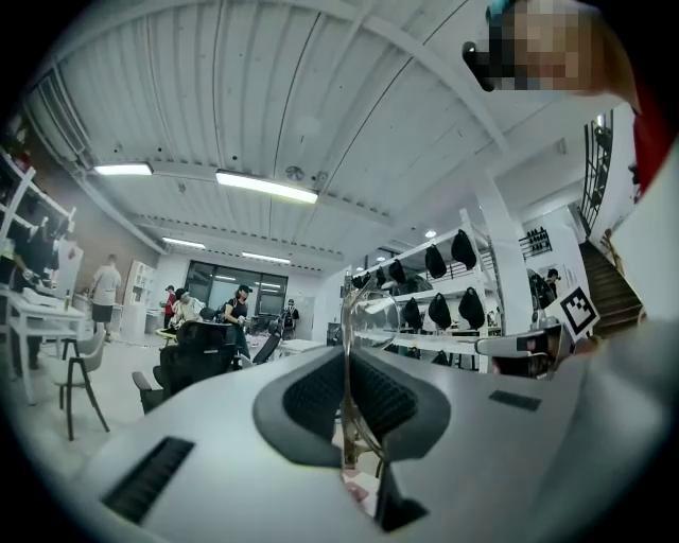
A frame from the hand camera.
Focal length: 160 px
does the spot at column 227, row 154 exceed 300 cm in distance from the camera No
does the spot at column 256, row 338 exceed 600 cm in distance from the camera No
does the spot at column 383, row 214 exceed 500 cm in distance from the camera No
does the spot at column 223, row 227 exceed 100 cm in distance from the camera Yes
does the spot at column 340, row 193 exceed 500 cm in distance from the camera No
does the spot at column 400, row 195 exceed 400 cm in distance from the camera No
